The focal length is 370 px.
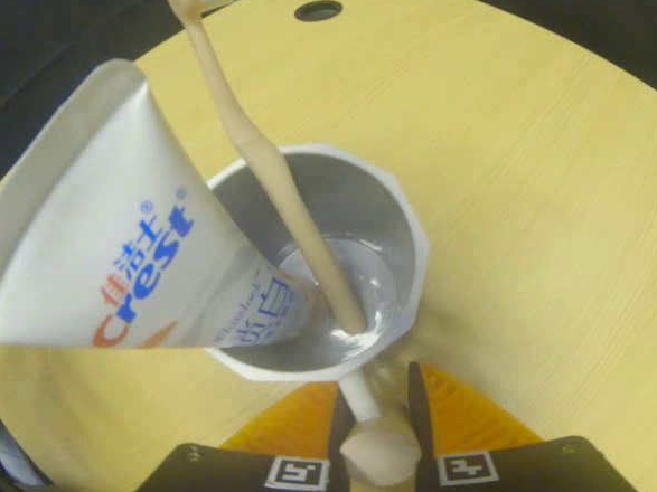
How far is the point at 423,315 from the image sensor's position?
0.776 ft

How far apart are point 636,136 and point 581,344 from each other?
0.838 feet

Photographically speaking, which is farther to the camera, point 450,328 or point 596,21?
point 596,21

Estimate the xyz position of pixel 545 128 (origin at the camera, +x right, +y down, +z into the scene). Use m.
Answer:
(0.203, -0.122, 0.274)

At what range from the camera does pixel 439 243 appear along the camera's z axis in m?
0.25

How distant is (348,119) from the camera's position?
1.011 ft

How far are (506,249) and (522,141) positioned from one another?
12.1 centimetres

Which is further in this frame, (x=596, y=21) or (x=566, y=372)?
(x=596, y=21)

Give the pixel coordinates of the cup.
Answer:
(375, 216)

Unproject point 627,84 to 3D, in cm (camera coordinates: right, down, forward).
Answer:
(35.6, -21.1, 27.5)

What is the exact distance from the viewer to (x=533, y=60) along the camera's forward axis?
0.31 metres

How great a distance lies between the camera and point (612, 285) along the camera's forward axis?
0.21 m

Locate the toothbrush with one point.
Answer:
(252,138)

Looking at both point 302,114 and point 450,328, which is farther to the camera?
point 302,114

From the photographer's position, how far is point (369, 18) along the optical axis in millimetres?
370

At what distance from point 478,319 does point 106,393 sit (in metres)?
0.32

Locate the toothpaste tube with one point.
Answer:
[106, 249]

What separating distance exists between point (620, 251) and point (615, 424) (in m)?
0.16

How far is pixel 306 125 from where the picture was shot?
12.29 inches

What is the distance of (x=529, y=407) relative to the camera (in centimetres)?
19.7
